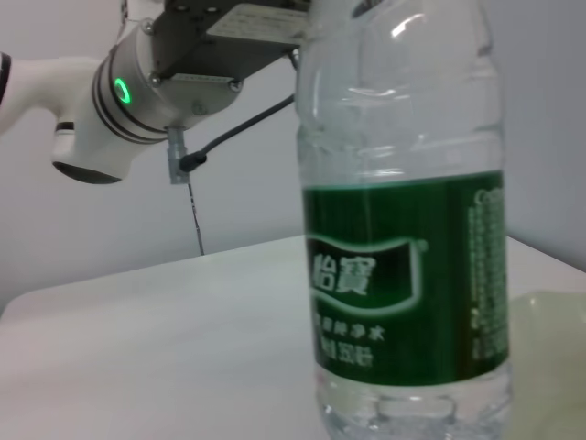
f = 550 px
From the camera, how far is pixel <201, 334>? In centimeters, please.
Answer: It's roughly 53.8 centimeters from the lens.
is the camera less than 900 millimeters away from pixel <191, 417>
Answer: yes
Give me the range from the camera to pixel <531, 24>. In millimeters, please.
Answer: Close to 595 millimeters.
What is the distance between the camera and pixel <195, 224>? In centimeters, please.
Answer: Looks like 75.4 centimeters.
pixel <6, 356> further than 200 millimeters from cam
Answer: yes
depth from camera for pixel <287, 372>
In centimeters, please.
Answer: Close to 45.8 centimeters.
